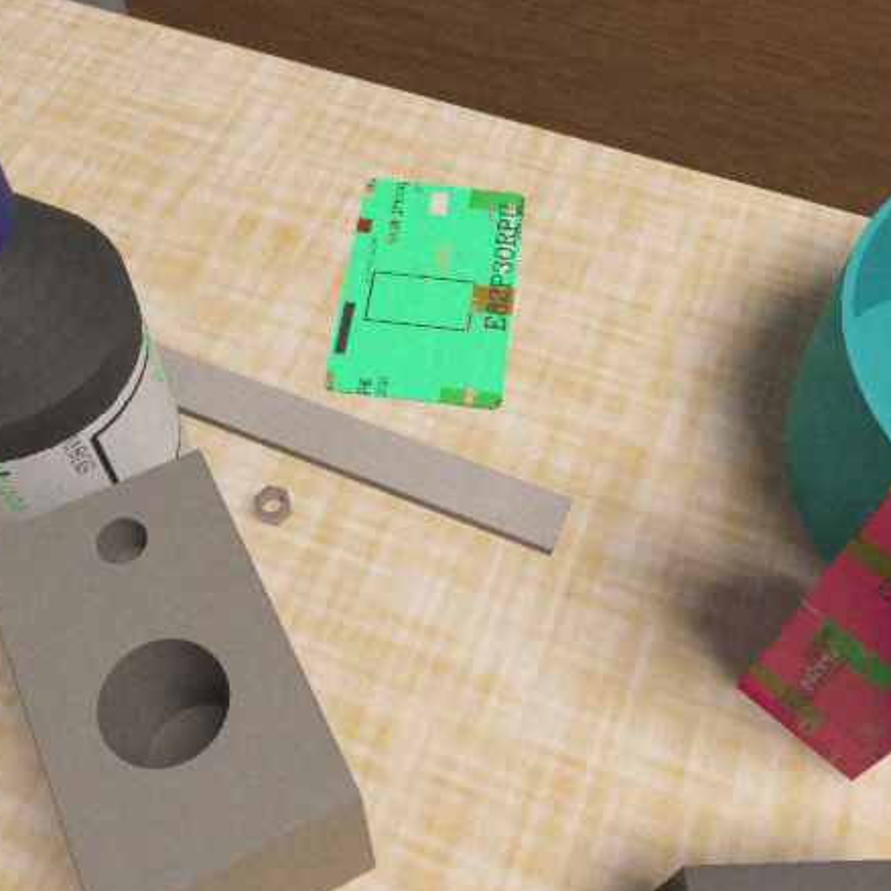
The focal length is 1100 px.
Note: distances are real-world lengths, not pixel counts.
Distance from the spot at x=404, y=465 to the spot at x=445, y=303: 62 millimeters
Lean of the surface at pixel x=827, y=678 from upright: 0 deg
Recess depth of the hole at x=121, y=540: 15 millimeters
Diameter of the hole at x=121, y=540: 10 millimeters
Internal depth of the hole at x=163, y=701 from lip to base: 43 millimeters
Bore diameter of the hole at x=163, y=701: 25 millimeters
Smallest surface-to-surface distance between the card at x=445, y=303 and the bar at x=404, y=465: 8 millimeters
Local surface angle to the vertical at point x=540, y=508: 90 deg
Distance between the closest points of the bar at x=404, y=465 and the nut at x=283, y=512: 12 millimeters
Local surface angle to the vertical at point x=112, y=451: 0 deg
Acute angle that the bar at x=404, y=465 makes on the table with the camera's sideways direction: 23 deg
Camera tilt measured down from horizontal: 60 deg
